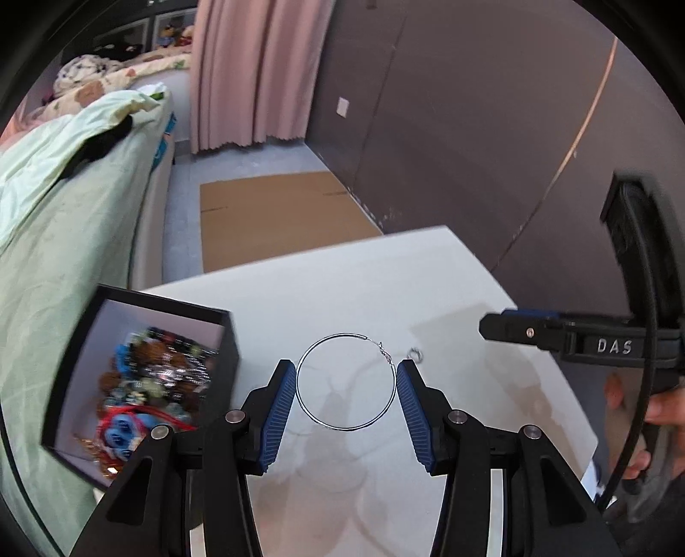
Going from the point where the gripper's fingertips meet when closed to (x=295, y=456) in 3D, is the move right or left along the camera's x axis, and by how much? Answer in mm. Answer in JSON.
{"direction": "left", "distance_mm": 30}

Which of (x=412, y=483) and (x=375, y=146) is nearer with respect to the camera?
(x=412, y=483)

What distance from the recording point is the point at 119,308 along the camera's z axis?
0.129 metres

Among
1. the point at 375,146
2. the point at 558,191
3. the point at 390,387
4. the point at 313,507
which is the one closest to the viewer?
the point at 313,507

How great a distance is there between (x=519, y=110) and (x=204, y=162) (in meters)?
1.431

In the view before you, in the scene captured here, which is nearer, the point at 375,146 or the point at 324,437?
the point at 324,437

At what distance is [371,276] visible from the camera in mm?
251

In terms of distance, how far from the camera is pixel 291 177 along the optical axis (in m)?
1.175

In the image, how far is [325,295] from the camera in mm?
227

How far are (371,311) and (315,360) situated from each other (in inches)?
2.65

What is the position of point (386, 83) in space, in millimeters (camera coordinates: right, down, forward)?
(160, -813, 746)

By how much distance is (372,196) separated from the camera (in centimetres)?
103.5

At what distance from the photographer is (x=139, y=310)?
0.133 m

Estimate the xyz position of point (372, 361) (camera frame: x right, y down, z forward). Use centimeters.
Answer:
(2.1, 4.9, 19.8)

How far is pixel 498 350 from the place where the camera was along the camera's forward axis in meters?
0.227

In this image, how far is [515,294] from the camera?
1.911 feet

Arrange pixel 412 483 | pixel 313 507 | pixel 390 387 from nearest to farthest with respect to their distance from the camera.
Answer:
1. pixel 313 507
2. pixel 412 483
3. pixel 390 387

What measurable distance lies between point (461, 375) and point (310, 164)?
1.389 metres

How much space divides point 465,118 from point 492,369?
688 mm

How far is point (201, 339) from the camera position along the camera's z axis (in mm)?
151

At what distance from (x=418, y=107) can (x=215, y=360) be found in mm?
916

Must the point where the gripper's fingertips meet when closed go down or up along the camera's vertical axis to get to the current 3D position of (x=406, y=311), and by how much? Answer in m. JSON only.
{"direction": "up", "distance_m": 0.023}

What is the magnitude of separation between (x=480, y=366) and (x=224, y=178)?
1.282 metres

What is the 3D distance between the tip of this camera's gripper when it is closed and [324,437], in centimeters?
6.2

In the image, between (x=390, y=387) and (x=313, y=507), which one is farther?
(x=390, y=387)

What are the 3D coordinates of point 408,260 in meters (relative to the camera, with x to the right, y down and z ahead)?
(0.069, -0.040, 0.276)

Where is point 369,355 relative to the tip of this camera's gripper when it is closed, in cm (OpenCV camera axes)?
(2.0, 0.9, 7.0)
